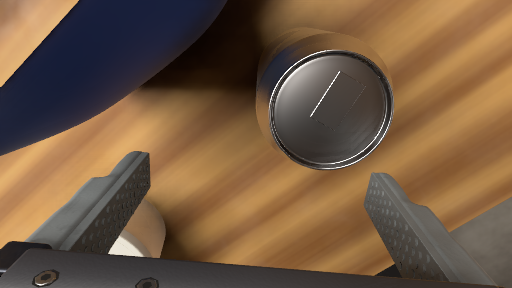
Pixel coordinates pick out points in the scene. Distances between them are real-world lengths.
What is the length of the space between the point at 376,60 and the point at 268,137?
0.061m

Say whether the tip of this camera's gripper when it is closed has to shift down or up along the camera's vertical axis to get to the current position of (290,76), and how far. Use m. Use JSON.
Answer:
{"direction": "up", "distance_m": 0.048}

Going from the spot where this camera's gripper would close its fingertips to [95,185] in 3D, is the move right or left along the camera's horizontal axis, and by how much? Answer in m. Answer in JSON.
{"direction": "left", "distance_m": 0.064}

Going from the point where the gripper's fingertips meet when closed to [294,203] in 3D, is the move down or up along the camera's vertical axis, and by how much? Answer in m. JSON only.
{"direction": "down", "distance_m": 0.040}

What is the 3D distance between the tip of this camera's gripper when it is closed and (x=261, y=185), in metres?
0.143

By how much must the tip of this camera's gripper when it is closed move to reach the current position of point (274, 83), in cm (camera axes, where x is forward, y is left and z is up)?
(-1.9, -0.7, 4.5)

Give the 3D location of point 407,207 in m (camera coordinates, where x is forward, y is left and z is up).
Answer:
(0.129, -0.061, -0.026)

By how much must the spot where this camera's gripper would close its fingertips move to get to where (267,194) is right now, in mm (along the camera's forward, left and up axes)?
(145, -9, -31)

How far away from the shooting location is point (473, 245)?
51.10 inches

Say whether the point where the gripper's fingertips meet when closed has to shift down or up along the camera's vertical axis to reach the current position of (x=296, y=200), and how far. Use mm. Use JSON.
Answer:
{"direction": "down", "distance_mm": 37}

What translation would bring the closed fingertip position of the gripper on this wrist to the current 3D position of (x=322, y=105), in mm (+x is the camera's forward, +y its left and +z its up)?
(-19, -28, 35)

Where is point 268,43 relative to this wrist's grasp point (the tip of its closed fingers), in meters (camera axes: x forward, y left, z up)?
(0.080, -0.008, 0.095)

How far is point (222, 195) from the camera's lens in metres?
0.309

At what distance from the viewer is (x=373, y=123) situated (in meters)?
0.147

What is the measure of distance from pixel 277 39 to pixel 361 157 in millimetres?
103

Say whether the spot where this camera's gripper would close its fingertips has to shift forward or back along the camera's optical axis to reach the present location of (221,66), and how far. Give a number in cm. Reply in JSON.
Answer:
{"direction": "forward", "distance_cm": 10.1}

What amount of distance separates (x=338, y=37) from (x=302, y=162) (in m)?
0.059

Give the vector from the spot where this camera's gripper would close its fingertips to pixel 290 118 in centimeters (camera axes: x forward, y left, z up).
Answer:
(-1.6, -1.4, 3.0)

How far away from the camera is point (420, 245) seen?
0.363 feet

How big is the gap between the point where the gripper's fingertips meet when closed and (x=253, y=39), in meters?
0.138
